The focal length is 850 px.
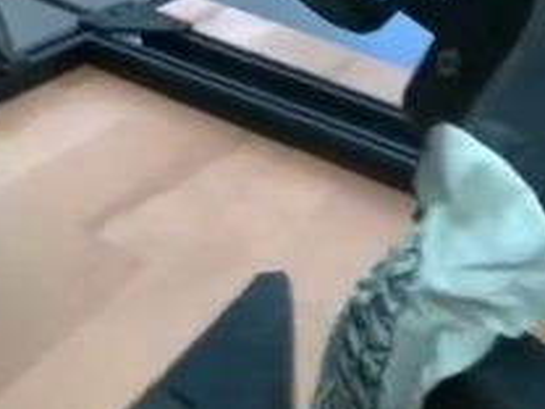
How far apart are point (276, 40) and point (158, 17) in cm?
9.6

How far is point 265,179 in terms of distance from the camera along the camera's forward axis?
0.494m

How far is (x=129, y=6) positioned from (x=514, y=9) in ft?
1.696

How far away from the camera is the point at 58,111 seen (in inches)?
20.28

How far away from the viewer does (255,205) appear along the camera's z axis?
46.8cm

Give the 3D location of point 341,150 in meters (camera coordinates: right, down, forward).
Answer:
(0.042, -0.033, 0.521)

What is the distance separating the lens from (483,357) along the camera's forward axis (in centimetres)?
8.1

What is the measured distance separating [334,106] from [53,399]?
29.6 centimetres

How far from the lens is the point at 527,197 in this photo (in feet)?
0.302

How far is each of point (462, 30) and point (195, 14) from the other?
54.1cm

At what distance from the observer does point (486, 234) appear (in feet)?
0.300

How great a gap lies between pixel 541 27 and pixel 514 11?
2.2cm

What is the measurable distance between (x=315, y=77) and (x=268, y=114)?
0.065 m

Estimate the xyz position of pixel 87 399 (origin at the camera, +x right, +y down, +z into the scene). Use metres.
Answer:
(-0.072, 0.076, 0.335)

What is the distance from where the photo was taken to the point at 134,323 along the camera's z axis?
0.375 metres

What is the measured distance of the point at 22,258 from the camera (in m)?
0.396

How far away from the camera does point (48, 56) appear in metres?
0.544

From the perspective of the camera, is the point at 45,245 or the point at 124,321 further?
the point at 45,245

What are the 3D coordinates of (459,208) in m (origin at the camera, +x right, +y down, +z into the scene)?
(0.020, 0.000, 0.094)
